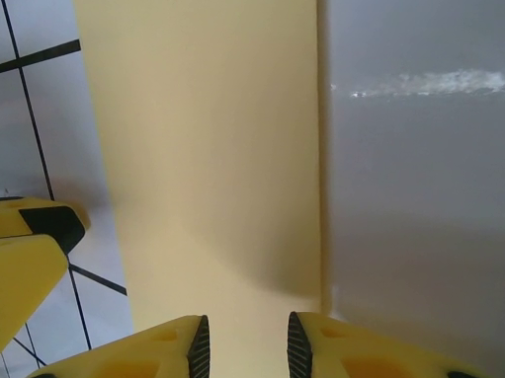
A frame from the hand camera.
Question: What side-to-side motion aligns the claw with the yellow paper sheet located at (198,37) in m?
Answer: 0.013 m to the left

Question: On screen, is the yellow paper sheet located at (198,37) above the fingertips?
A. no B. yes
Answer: B. yes

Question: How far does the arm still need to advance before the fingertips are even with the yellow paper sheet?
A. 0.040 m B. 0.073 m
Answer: A. 0.040 m

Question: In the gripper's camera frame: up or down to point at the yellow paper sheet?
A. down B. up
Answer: B. up

